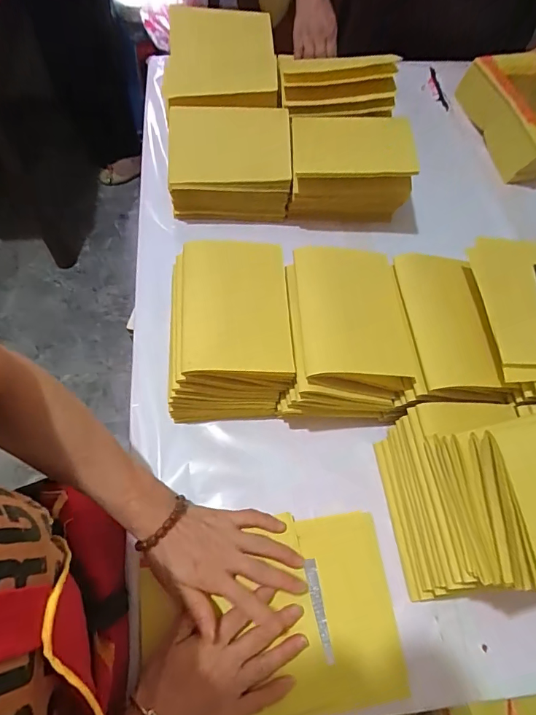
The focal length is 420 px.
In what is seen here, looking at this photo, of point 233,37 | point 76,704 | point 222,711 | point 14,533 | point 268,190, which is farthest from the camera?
point 233,37

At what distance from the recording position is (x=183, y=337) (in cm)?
42.2

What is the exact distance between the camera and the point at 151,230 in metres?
0.60

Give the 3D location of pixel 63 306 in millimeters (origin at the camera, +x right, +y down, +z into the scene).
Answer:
(-792, -198, 1626)

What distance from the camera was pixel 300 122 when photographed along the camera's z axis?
603mm

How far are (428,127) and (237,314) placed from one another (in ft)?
2.06

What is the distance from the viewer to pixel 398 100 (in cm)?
82.1

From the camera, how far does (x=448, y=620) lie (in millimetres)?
414

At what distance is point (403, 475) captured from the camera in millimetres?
445

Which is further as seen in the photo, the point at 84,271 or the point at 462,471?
the point at 84,271

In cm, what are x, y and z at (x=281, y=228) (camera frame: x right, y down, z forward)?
(2.1, -19.5, 63.5)

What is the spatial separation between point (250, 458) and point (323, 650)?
0.641 feet

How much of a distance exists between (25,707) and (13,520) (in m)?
0.07

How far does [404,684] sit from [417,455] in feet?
0.66

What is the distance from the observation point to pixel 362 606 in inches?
15.71

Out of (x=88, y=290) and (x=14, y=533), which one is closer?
(x=14, y=533)

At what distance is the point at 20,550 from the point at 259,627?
0.868 ft

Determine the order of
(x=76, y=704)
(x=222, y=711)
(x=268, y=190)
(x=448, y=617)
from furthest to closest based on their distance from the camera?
(x=268, y=190), (x=448, y=617), (x=222, y=711), (x=76, y=704)

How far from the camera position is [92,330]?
1.58 metres

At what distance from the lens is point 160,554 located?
0.38 metres

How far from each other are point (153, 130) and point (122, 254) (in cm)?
102.7

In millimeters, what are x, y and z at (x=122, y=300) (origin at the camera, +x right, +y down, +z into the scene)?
(-579, -226, 1671)

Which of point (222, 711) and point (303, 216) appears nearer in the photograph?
point (222, 711)
